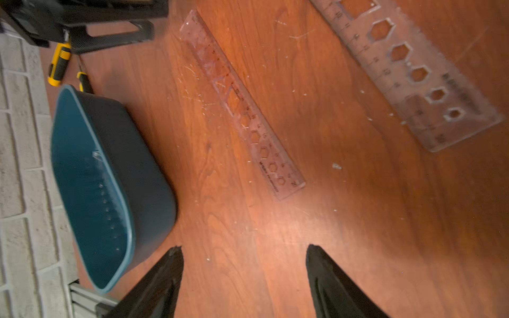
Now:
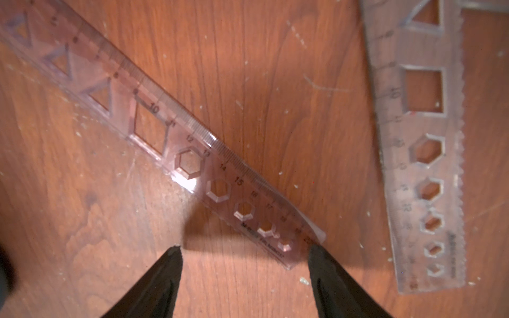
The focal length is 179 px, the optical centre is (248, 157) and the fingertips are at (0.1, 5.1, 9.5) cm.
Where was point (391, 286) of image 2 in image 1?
[420, 149]
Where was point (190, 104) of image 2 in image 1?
[243, 77]
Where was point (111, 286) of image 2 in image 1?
[218, 204]
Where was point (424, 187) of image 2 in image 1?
[392, 52]
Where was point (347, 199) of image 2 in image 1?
[342, 88]
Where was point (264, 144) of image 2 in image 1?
[280, 79]
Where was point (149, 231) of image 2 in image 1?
[233, 157]
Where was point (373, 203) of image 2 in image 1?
[362, 82]
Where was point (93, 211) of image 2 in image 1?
[209, 153]
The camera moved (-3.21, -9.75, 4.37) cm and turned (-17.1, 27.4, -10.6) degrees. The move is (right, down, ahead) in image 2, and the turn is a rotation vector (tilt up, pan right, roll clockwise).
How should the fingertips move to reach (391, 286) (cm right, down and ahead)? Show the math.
In image 1: (420, 149)
Lens distortion: small
With the camera's turn undone = (420, 149) rotated by (17.1, -27.4, 10.6) degrees = (307, 120)
Parallax in y = 120 − 286 = -166 px
Pixels from centre = 120 − 157 = -37 px
Depth = (focal length × move down − pixels from centre × move ahead) / parallax = (179 × (-9.75) − (-37) × 4.37) / (-166) = (-1745.25 − (-161.69)) / (-166) = -1583.56 / (-166) = 9.5 cm
Right of the camera ≈ 7.6 cm
Down from the camera ≈ 6.4 cm
From the fingertips = (right, down, depth) − fingertips = (7.6, 6.4, 9.5) − (0.1, 5.1, 9.5) = (7.5, 1.3, 0.0) cm
If I closed now, would that point be between the fingertips? no
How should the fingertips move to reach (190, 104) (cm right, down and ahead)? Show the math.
In image 1: (243, 77)
Lens distortion: small
With the camera's turn undone = (243, 77) rotated by (17.1, -27.4, 10.6) degrees = (164, -27)
Parallax in y = -27 − 104 = -131 px
Pixels from centre = -27 − 157 = -184 px
Depth = (focal length × move down − pixels from centre × move ahead) / parallax = (179 × (-9.75) − (-184) × 4.37) / (-131) = (-1745.25 − (-804.08)) / (-131) = -941.17 / (-131) = 7.2 cm
Right of the camera = (x − centre x) × depth / focal length = (190 − 248) × 7.2 / 179 = -2.3 cm
Down from the camera = (y − centre y) × depth / focal length = (104 − 157) × 7.2 / 179 = -2.1 cm
From the fingertips = (right, down, depth) − fingertips = (-2.3, -2.1, 7.2) − (0.1, 5.1, 9.5) = (-2.4, -7.2, -2.3) cm
If I closed now, would that point be between the fingertips? no
